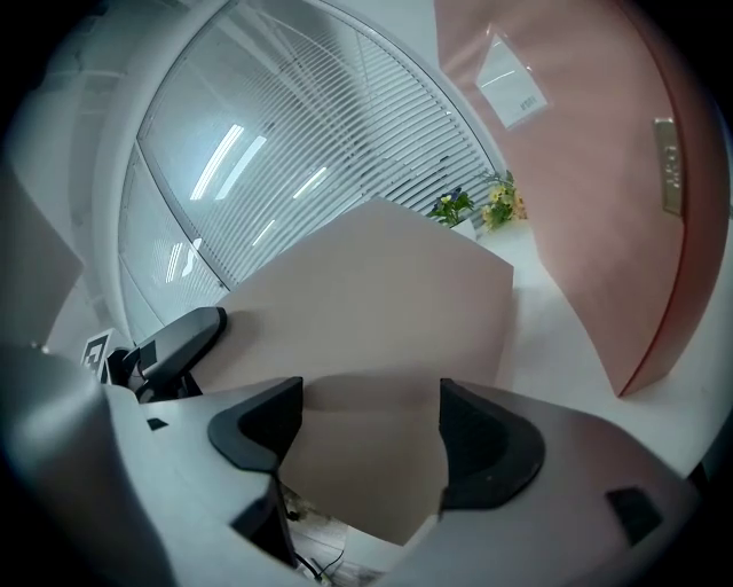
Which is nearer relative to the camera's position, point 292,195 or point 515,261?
point 515,261

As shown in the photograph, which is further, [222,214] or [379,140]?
[222,214]

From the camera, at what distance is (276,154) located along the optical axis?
0.43 m

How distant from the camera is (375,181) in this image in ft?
1.51

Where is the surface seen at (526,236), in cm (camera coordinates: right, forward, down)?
(33.0, 27.8, -12.1)

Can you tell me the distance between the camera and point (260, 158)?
435mm

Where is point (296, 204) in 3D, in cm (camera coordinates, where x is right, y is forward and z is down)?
(-23.5, 50.6, -29.5)

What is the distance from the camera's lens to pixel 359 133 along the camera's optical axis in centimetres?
39.9

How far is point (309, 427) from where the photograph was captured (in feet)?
0.25

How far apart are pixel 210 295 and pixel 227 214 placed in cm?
44.2

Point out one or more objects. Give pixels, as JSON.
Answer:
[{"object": "beige box", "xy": [367, 310]}]

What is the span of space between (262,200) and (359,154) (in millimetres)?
354

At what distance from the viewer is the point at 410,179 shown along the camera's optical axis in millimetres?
448

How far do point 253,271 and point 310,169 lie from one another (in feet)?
1.47

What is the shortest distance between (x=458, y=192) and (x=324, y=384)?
47.3 cm

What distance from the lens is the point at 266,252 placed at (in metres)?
0.59

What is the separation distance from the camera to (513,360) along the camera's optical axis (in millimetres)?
149
